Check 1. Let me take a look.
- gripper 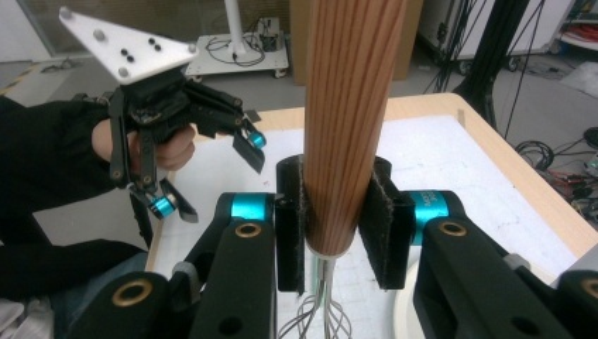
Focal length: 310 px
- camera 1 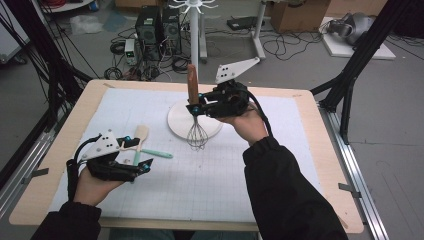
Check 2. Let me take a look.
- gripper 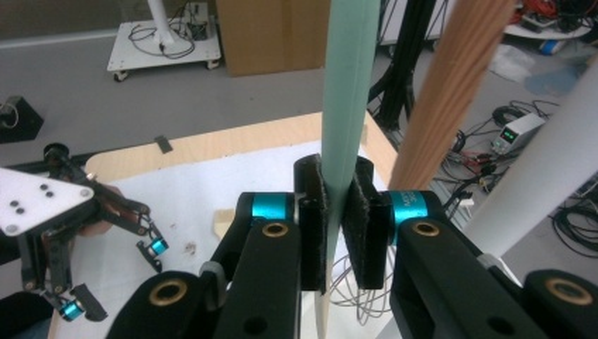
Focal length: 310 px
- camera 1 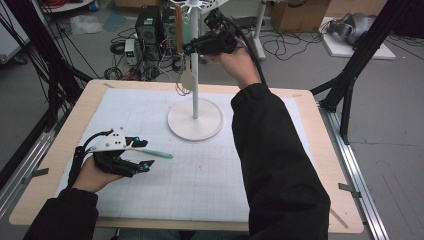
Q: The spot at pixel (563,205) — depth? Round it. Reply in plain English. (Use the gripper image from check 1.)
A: The depth is 43 cm.
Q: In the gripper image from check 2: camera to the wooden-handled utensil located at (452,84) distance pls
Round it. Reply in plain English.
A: Depth: 10 cm.
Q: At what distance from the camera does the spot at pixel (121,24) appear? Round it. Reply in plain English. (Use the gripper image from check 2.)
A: The spot at pixel (121,24) sits about 218 cm away.
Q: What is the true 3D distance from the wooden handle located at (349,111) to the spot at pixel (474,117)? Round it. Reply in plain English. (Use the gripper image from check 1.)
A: About 64 cm.
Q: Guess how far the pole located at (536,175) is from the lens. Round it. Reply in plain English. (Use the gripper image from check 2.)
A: It's about 10 cm away.
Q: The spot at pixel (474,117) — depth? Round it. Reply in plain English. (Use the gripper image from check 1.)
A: Roughly 60 cm.
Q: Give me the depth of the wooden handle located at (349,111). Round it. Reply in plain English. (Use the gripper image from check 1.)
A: 7 cm from the camera.
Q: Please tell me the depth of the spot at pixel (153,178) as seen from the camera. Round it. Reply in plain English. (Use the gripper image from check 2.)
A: 55 cm, roughly.
